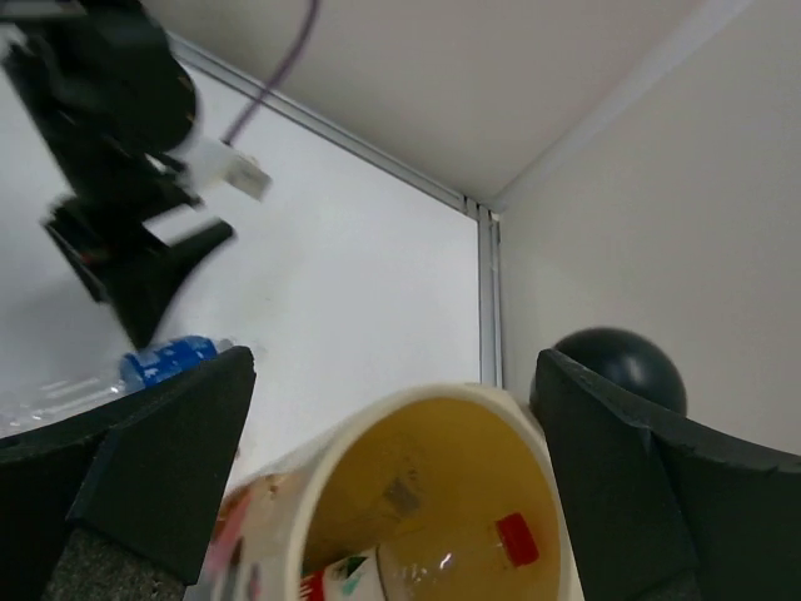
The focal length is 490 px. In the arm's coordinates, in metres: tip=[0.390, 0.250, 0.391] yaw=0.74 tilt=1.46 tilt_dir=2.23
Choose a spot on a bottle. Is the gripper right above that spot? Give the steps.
Bottle: at (31, 407)
Going straight down, the gripper lands at: (150, 513)
Offset right in the image ≈ -0.109 m
Offset up in the image ≈ 0.071 m
Image right, in the arm's axes = (cos(yaw), sin(yaw)) = (cos(0.74), sin(0.74)) = (0.738, 0.674)
Image up, in the arm's axes = (-sin(yaw), cos(yaw)) = (-0.674, 0.738)
Move = offset right · image right + offset up · image up = -0.109 · (0.738, 0.674) + 0.071 · (-0.674, 0.738) = (-0.128, -0.021) m
Target = tip + move = (0.390, 0.250) + (-0.128, -0.021) = (0.262, 0.229) m
Length of the move = √((-0.128)² + (-0.021)²) = 0.130 m
Lined up (within 0.02 m)? 0.130 ≥ 0.02, so no
